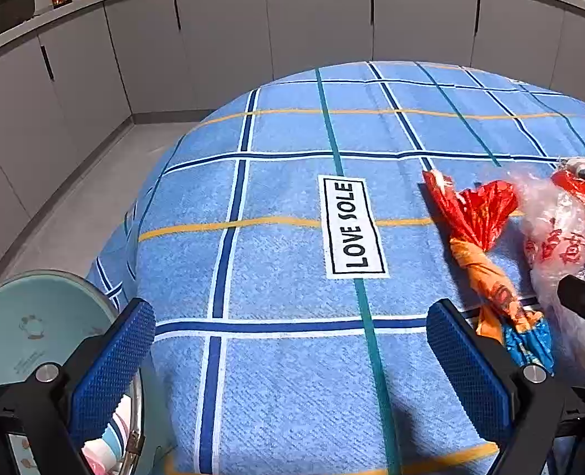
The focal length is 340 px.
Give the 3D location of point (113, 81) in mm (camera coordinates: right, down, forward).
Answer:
(-891, -755, 1404)

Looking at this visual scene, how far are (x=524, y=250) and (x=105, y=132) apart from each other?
1724 millimetres

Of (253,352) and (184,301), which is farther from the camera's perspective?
(184,301)

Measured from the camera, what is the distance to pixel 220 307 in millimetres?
178

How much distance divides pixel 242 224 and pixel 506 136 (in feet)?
0.949

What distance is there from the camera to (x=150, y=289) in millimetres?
195

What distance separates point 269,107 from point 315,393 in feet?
0.936

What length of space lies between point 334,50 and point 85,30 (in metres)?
1.118

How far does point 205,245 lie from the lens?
21.2 cm

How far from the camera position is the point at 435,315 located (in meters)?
0.106

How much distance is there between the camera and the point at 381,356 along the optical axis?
158mm

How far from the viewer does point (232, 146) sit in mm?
290

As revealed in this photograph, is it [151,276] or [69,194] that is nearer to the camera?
[151,276]

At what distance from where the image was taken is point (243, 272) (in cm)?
19.4

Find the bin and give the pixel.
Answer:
(12, 342)

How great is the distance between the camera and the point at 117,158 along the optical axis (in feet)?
4.729

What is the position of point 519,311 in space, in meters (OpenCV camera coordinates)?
(0.110, 0.039, 0.138)

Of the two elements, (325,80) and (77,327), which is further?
(325,80)
